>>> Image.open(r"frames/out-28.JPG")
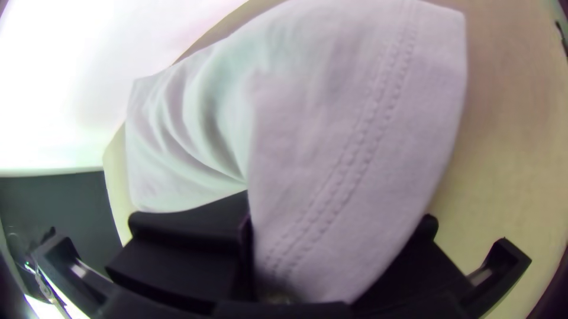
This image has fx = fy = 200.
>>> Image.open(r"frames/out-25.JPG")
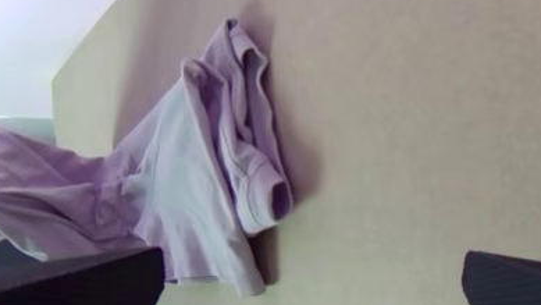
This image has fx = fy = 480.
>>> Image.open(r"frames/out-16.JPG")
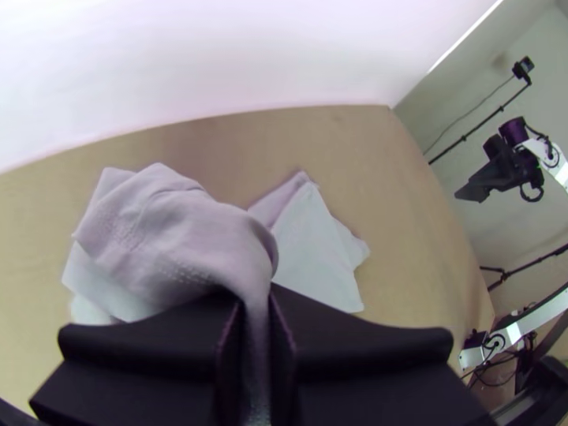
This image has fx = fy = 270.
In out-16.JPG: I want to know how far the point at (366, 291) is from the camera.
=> 41.0 cm
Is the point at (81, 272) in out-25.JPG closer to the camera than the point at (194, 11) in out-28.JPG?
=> Yes
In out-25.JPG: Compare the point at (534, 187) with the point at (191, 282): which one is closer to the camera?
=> The point at (534, 187)
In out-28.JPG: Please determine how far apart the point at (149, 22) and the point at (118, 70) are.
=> 11.4 cm
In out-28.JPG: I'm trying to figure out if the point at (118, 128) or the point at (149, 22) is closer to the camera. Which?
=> The point at (149, 22)
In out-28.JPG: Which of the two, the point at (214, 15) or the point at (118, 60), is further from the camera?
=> The point at (118, 60)
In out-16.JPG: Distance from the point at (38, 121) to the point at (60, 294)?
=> 20.8 cm
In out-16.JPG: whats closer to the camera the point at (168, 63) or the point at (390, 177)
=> The point at (168, 63)
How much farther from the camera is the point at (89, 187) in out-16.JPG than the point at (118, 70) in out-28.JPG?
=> 5.5 cm
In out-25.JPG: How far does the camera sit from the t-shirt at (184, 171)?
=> 44.5 cm
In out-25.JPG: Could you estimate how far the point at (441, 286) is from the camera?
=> 25.5 cm
